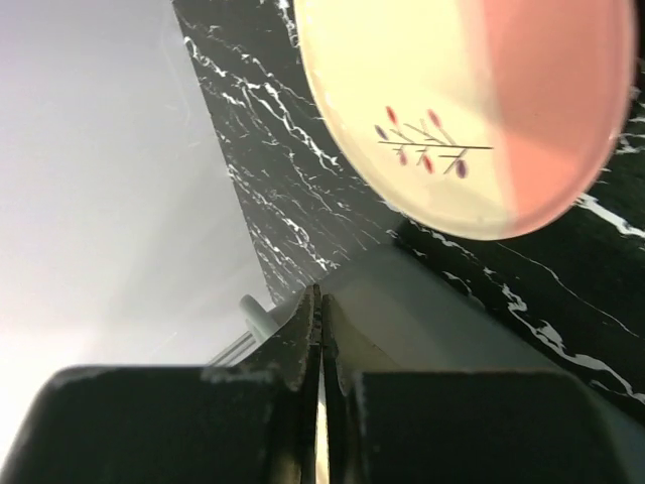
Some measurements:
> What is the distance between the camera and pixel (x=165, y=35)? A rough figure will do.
~467 millimetres
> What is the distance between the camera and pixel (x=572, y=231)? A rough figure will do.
~211 millimetres
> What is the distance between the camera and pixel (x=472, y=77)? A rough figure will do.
~197 millimetres
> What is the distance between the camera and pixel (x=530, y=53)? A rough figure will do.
~169 millimetres
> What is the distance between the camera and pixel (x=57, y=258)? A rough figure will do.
~549 millimetres
